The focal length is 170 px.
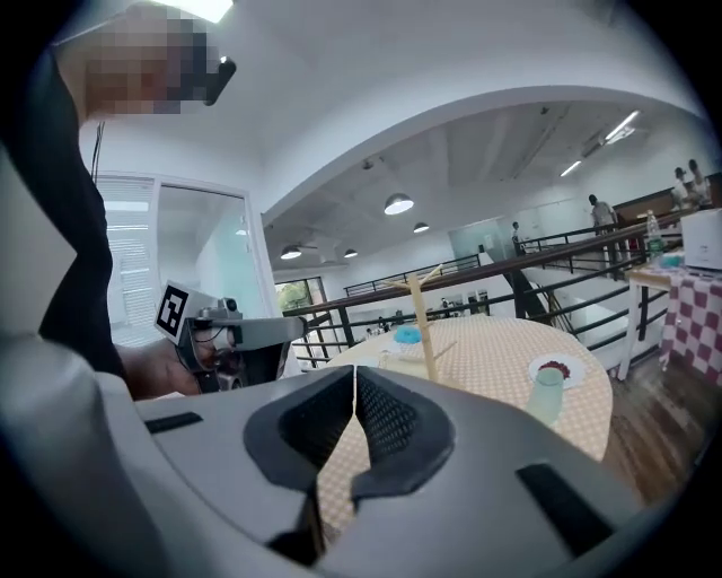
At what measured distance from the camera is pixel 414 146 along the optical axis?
9.892 ft

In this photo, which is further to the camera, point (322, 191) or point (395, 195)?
point (322, 191)

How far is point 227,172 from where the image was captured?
1.400 m

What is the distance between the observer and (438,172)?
13.430 ft

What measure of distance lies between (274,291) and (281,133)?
1962 millimetres

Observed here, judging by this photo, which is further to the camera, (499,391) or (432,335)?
(432,335)

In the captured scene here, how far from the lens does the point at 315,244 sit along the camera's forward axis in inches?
197.13

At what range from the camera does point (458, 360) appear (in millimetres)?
507

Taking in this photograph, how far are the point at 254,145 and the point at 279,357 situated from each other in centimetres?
279.7

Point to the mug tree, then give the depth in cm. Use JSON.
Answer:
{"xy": [423, 325], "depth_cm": 36.3}

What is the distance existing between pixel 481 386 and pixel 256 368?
51.5 centimetres

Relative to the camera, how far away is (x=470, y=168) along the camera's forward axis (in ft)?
13.139

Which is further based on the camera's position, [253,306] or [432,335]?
[253,306]

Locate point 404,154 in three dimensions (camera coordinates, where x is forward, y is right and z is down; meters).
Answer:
(3.255, 1.068, -2.964)

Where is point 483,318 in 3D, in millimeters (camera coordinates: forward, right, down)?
(744, 640, 175)

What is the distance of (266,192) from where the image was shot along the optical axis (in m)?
1.737

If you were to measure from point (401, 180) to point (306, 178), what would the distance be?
12.762 feet

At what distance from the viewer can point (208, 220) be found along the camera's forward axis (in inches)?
51.90
